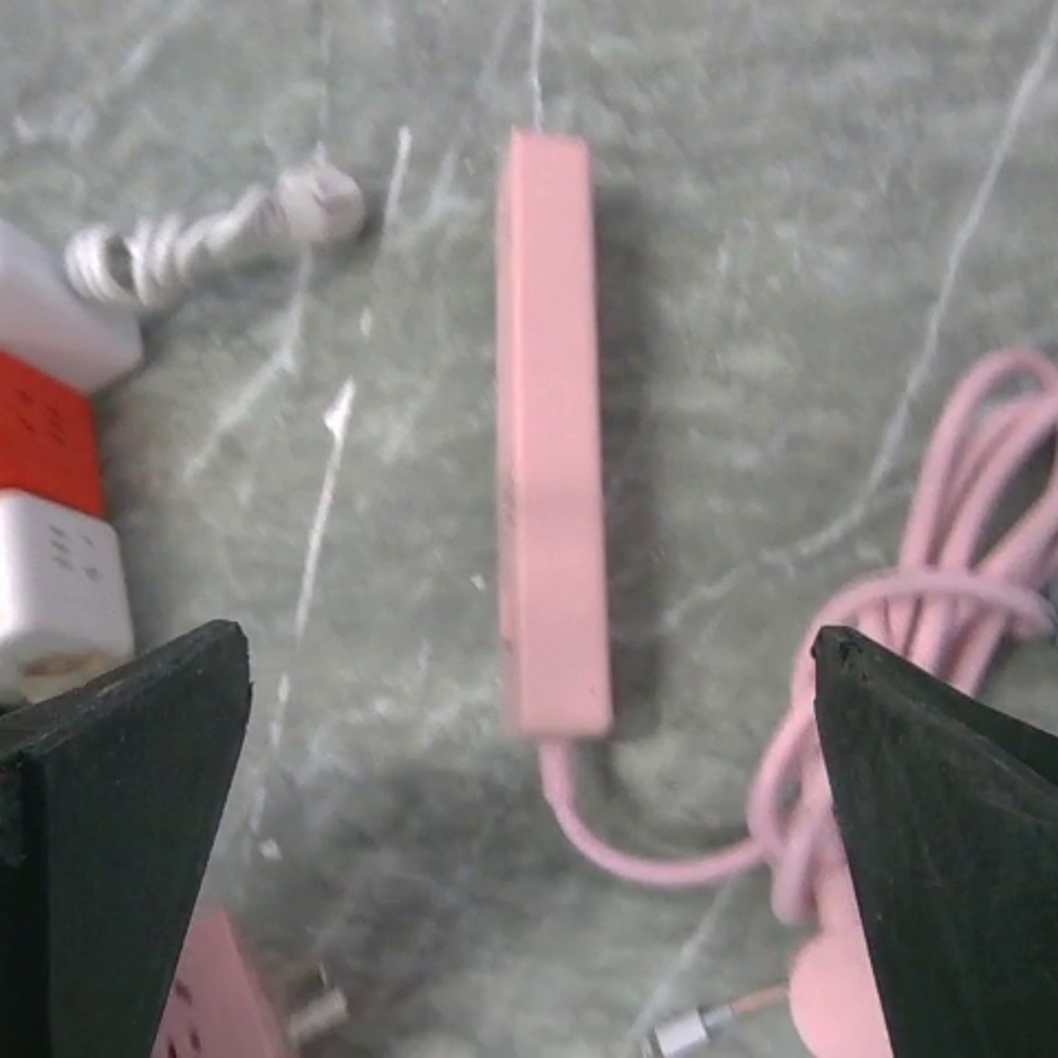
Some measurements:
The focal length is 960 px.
Input: Taking min over x of the image's centre point and the white connector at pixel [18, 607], which would be picked, the centre or the object?
Output: the object
Input: If a vertical crop line were drawn between the white connector and the pink socket bar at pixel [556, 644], which side, left or right, should you keep to retain the white connector?
Output: left
